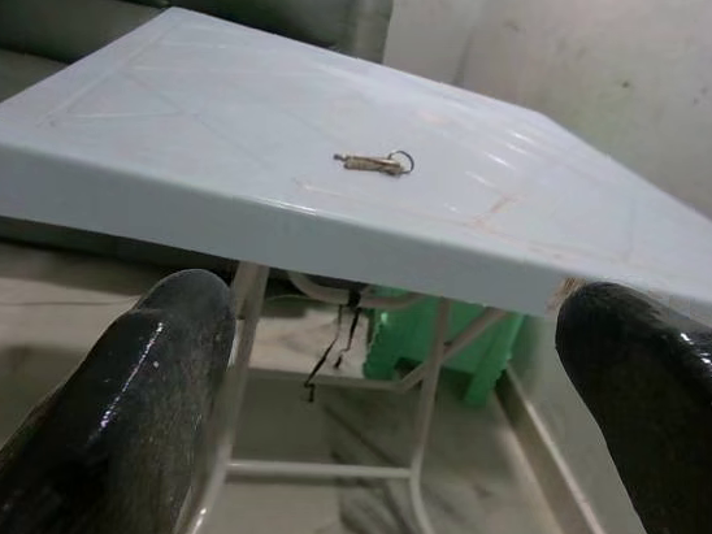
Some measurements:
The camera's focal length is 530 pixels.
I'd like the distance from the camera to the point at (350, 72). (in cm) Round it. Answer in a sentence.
The point at (350, 72) sits about 82cm away.
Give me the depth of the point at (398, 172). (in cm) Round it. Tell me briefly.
44cm or so.
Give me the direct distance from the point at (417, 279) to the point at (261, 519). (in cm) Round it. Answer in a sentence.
They're about 74cm apart.
